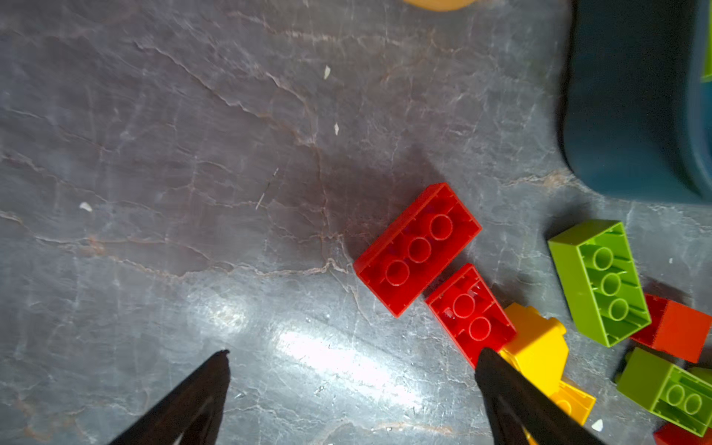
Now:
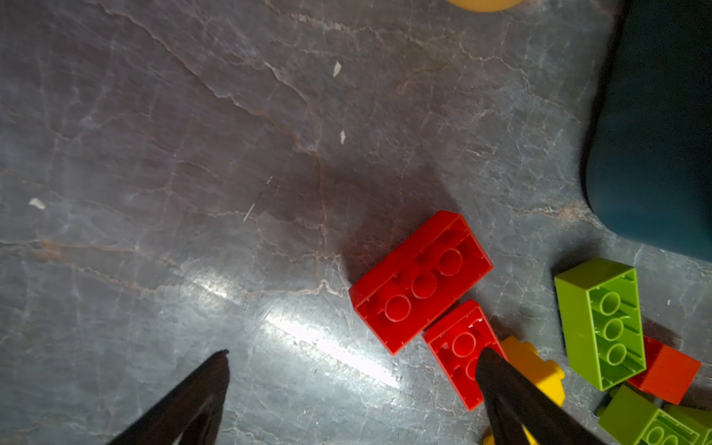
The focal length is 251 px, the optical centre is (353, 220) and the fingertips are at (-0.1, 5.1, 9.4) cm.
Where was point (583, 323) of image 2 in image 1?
[579, 280]
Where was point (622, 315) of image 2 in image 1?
[619, 271]
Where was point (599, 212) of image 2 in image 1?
[583, 176]
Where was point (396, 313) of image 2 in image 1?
[396, 278]
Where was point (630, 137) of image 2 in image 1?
[594, 99]
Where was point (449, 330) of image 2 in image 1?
[447, 291]
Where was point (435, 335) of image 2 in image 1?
[435, 296]
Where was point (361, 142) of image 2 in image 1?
[353, 132]
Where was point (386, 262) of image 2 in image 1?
[384, 234]
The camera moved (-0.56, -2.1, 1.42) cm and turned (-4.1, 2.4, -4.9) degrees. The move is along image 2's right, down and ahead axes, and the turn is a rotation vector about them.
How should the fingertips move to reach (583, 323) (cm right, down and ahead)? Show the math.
Match in image 1: (579, 280)
Lens distortion: small
With the camera's turn undone = (579, 280) rotated by (4.1, -2.4, 4.9) degrees = (552, 277)
Parallax in y = 277 − 323 = -46 px
Pixels from centre = 277 − 220 = 57 px
Depth = (focal length × move down − pixels from centre × move ahead) / parallax = (251 × (-2.1) − 57 × 1.42) / (-46) = (-527.1 − 80.94) / (-46) = -608.04 / (-46) = 13.2 cm
Right of the camera ≈ 12.2 cm
Down from the camera ≈ 5.1 cm
Offset = (right, down, depth) − fingertips = (12.2, 5.1, 13.2) − (-0.1, 5.1, 9.4) = (12.3, 0.0, 3.8) cm
If I closed now, would that point be between the fingertips? no
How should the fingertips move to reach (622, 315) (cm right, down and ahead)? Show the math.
Match in image 1: (619, 271)
Lens distortion: small
With the camera's turn undone = (619, 271) rotated by (4.1, -2.4, 4.9) degrees = (590, 272)
Parallax in y = 272 − 315 = -43 px
Pixels from centre = 272 − 220 = 52 px
Depth = (focal length × move down − pixels from centre × move ahead) / parallax = (251 × (-2.1) − 52 × 1.42) / (-43) = (-527.1 − 73.84) / (-43) = -600.94 / (-43) = 14.0 cm
Right of the camera ≈ 15.1 cm
Down from the camera ≈ 5.0 cm
Offset = (right, down, depth) − fingertips = (15.1, 5.0, 14.0) − (-0.1, 5.1, 9.4) = (15.2, -0.1, 4.6) cm
If I closed now, would that point be between the fingertips? no
